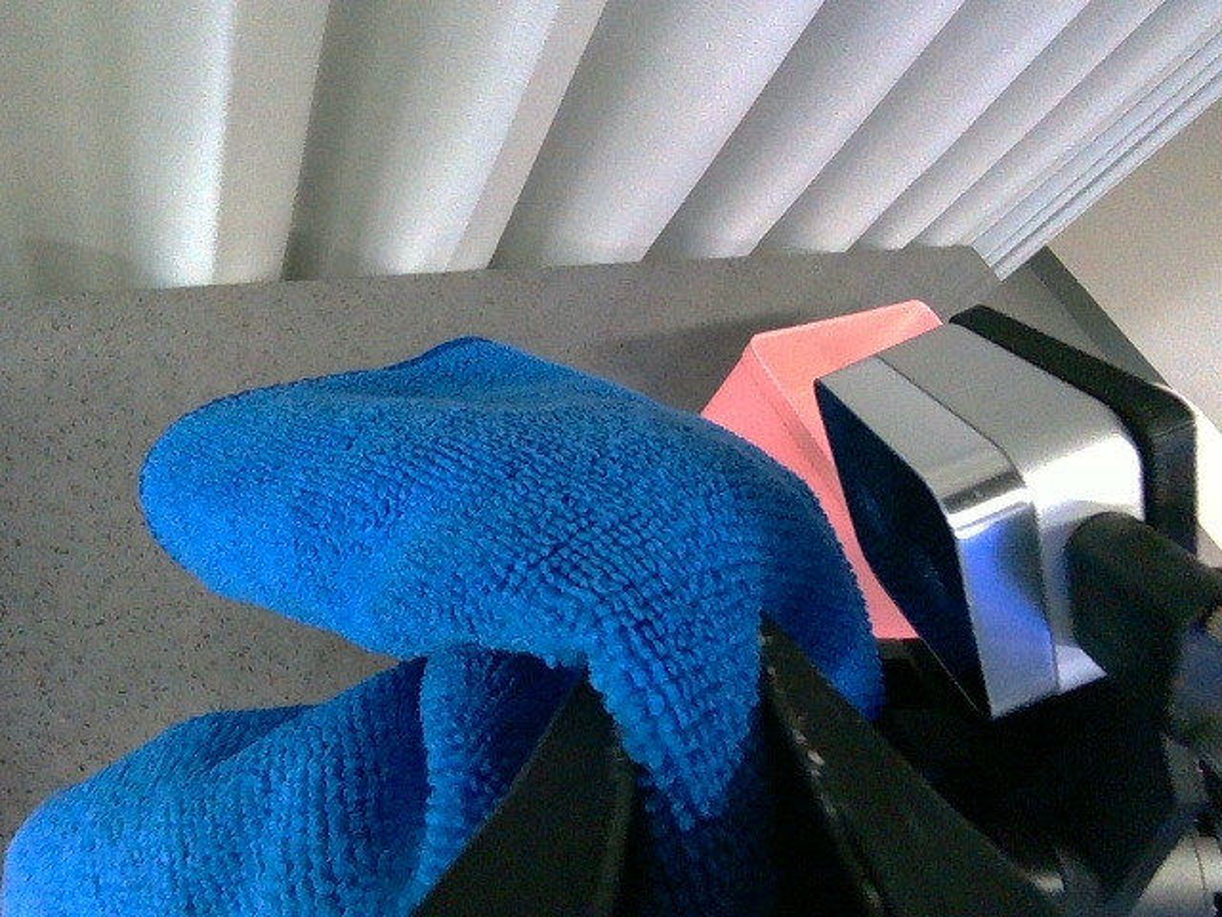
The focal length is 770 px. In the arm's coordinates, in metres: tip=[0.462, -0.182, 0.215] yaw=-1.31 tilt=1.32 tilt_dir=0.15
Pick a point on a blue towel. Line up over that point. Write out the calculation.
Blue towel: at (503, 520)
Spot straight below the gripper: (677, 630)
Gap right in the picture: about -0.027 m
Gap up in the picture: about 0.002 m
Picture right, in the arm's axes = (cos(yaw), sin(yaw)) = (cos(-1.31), sin(-1.31)) = (0.258, -0.966)
Picture up, in the arm's axes = (-sin(yaw), cos(yaw)) = (0.966, 0.258)
Move = gap right * picture right + gap up * picture up = -0.027 * (0.258, -0.966) + 0.002 * (0.966, 0.258) = (-0.005, 0.027) m
New position = tip + move = (0.462, -0.182) + (-0.005, 0.027) = (0.457, -0.155) m
Length of the move = sqrt((-0.005)^2 + 0.027^2) = 0.027 m
Already lined up (within 0.02 m)? 0.027 >= 0.02, so no
